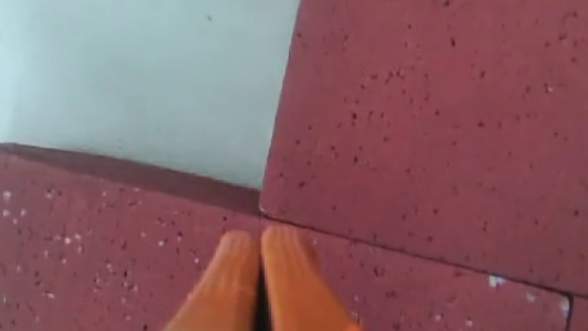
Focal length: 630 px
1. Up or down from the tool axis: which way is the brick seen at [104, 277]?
Shift down.
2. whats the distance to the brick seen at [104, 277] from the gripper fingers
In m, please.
0.148m, roughly.
